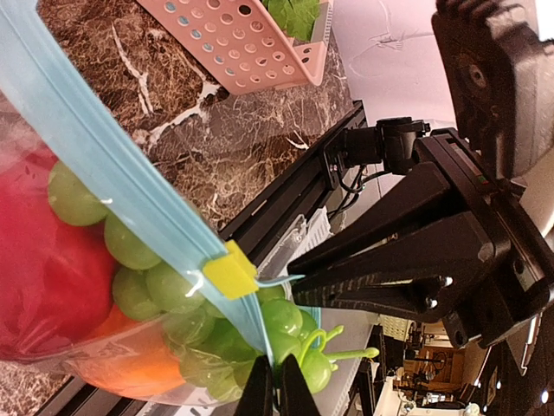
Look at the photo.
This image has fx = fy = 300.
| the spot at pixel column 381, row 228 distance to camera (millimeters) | 111 |
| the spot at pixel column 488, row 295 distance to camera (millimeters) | 97 |
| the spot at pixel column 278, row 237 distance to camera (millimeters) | 320 |
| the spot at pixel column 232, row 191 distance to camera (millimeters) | 260 |
